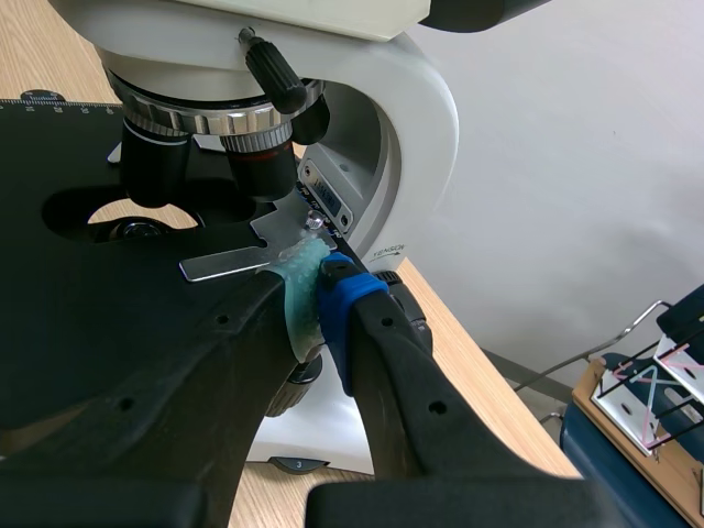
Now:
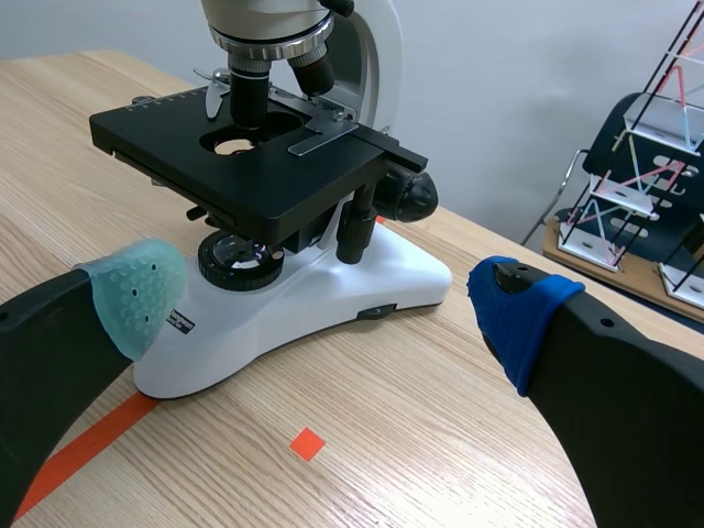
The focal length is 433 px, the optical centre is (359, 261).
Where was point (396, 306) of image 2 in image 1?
[328, 464]
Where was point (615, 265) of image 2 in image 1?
[650, 449]
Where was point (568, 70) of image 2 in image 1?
[682, 211]
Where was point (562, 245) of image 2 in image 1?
[597, 398]
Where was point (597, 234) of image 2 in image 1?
[644, 401]
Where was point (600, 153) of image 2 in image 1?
[682, 317]
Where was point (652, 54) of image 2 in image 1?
out of view
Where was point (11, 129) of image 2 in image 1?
[39, 56]
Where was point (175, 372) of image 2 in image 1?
out of view
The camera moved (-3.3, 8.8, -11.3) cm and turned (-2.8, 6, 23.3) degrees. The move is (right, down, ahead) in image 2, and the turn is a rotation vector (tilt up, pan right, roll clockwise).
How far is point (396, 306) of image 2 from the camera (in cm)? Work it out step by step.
In image 1: (328, 464)
Lens distortion: small
Without the rotation = (328, 464) rotated by (2.8, -6, -23.3) degrees = (362, 445)
Disparity in y = 445 - 306 = 139 px
Pixels from centre = 445 - 261 = 184 px
Depth = (focal length · move down - pixels from centre · move ahead) / disparity = (433 · 8.8 - 184 · (-11.3)) / 139 = (3810.4 - (-2079.2)) / 139 = 5889.6 / 139 = 42.4 cm
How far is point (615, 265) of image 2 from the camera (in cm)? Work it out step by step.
In image 1: (650, 449)
Lens distortion: small
Without the rotation = (650, 449) rotated by (2.8, -6, -23.3) degrees = (627, 303)
Disparity in y = 303 - 265 = 38 px
Pixels from centre = 303 - 261 = 42 px
Depth = (focal length · move down - pixels from centre · move ahead) / disparity = (433 · 8.8 - 42 · (-11.3)) / 38 = (3810.4 - (-474.6)) / 38 = 4285 / 38 = 112.8 cm
